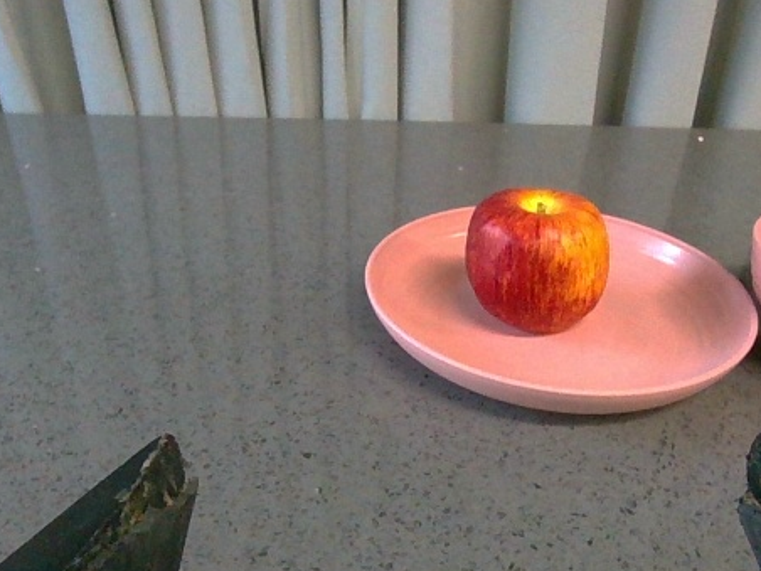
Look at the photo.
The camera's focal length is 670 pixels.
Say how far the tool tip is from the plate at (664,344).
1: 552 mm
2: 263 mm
2
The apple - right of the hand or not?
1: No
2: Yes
2
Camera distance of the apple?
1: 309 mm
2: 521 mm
1
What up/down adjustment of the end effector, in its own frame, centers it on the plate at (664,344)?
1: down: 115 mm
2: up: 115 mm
1
